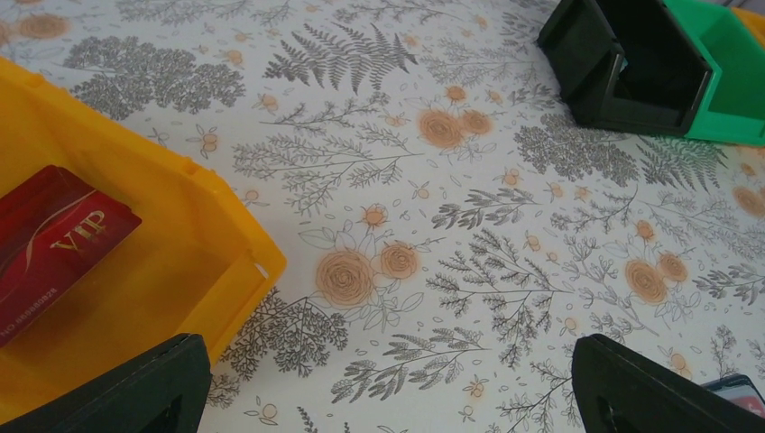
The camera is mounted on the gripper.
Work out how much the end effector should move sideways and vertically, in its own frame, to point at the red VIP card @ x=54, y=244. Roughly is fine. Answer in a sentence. In the gripper's frame, pointing the fingers straight at the red VIP card @ x=54, y=244 calls for a shift of 18 centimeters to the left and 3 centimeters down.
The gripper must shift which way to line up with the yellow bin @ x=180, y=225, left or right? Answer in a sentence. Compared with the jaws, the yellow bin @ x=180, y=225 is off to the left.
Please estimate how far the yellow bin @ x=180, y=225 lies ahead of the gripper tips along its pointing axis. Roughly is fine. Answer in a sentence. Projected onto the approach axis, the distance from the fingertips to the yellow bin @ x=180, y=225 comes to 14 centimeters.
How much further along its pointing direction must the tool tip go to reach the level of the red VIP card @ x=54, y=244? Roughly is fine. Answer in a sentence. The axial distance from the jaws to the red VIP card @ x=54, y=244 is 11 centimeters.
